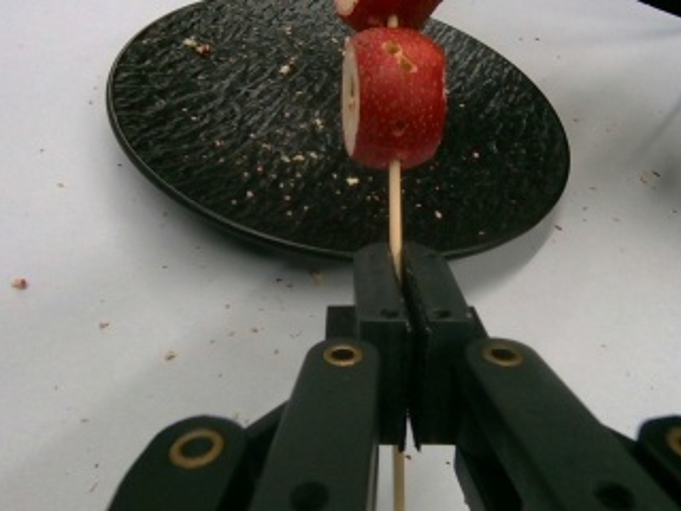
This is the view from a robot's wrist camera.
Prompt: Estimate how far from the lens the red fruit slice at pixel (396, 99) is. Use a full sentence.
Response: From where the picture was taken, the red fruit slice at pixel (396, 99) is about 9.4 centimetres away.

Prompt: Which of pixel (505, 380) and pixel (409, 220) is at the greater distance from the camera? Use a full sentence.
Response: Of pixel (505, 380) and pixel (409, 220), the one farther from the camera is pixel (409, 220).

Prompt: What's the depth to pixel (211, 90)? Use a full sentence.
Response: In camera coordinates, pixel (211, 90) has a depth of 21.6 centimetres.

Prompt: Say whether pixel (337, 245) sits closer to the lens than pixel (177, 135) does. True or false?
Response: True.

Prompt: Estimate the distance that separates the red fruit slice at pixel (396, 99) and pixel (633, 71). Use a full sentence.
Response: Taking depth into account, the red fruit slice at pixel (396, 99) and pixel (633, 71) are 33.3 centimetres apart.

